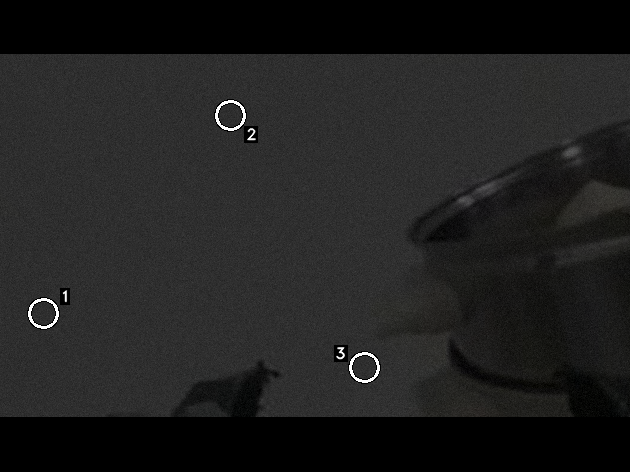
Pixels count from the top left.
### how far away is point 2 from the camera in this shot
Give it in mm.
700 mm

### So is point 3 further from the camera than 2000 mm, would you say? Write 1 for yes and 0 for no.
0

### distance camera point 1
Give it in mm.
685 mm

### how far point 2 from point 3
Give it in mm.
264 mm

